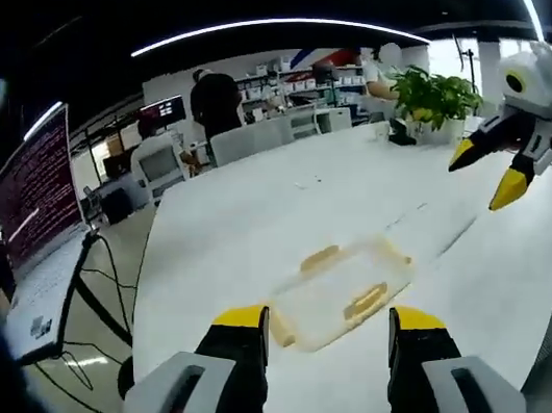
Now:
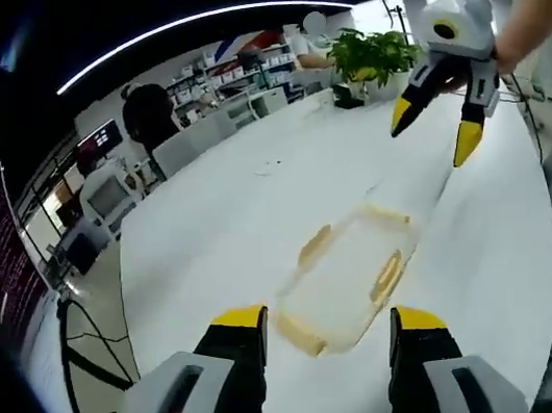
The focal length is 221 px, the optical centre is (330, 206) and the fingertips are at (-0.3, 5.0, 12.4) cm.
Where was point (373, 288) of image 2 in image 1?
[348, 308]
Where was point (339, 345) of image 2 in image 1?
[307, 347]
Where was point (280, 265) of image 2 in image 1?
[284, 267]
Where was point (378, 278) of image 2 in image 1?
[355, 301]
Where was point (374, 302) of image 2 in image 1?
[347, 320]
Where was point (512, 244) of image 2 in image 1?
[503, 307]
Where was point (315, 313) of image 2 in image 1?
[298, 314]
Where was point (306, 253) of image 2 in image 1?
[311, 262]
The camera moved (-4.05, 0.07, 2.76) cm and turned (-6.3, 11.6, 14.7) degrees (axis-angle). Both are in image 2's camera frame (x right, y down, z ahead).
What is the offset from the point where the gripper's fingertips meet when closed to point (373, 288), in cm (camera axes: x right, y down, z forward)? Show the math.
Match in image 1: (348, 308)
Lens distortion: small
Without the rotation = (348, 308) rotated by (6.3, -11.6, -14.7) degrees = (325, 278)
Disparity in x = 325 − 373 = -48 px
Pixels from centre = 325 − 330 = -5 px
Depth = (focal length × move right − pixels from centre × move ahead) / disparity = (221 × (-4.05) − (-5) × 2.76) / (-48) = (-895.05 − (-13.8)) / (-48) = -881.25 / (-48) = 18.4 cm
Right of the camera ≈ 3.8 cm
Down from the camera ≈ 7.3 cm
From the fingertips = (right, down, depth) − fingertips = (3.8, 7.3, 18.4) − (-0.3, 5.0, 12.4) = (4.1, 2.3, 6.0) cm
Would the fingertips close on that exact spot? no
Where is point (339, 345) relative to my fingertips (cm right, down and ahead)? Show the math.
Match in image 1: (307, 347)
Lens distortion: significant, but it mostly cancels in the depth
Without the rotation = (307, 347) rotated by (6.3, -11.6, -14.7) degrees = (297, 325)
Disparity in x = 297 − 339 = -42 px
Pixels from centre = 297 − 330 = -33 px
Depth = (focal length × move right − pixels from centre × move ahead) / disparity = (221 × (-4.05) − (-33) × 2.76) / (-42) = (-895.05 − (-91.08)) / (-42) = -803.97 / (-42) = 19.1 cm
Right of the camera ≈ 0.9 cm
Down from the camera ≈ 14.1 cm
From the fingertips = (right, down, depth) − fingertips = (0.9, 14.1, 19.1) − (-0.3, 5.0, 12.4) = (1.2, 9.1, 6.7) cm
Would the fingertips close on that exact spot? no
